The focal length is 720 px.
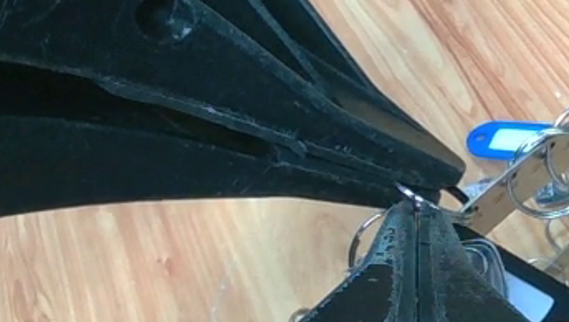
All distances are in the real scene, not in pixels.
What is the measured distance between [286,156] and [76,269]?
346mm

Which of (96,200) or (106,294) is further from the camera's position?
(106,294)

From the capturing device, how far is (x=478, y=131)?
305 millimetres

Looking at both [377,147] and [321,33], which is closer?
[377,147]

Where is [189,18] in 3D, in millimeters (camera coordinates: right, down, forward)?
(-14, -23, 118)

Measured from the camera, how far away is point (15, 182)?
0.387 feet

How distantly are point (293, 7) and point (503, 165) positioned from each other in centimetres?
16.0

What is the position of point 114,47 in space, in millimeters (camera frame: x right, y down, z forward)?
(-25, -17, 114)

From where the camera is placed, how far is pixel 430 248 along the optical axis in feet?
0.395

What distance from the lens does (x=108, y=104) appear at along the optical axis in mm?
125

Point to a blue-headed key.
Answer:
(503, 137)

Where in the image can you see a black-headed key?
(540,303)

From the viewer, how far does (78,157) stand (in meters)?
0.122

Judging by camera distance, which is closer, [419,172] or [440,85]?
[419,172]

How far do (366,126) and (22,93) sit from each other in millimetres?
61

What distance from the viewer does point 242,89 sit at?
0.420 ft

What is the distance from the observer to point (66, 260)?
1.535 ft

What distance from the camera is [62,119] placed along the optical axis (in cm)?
11.6
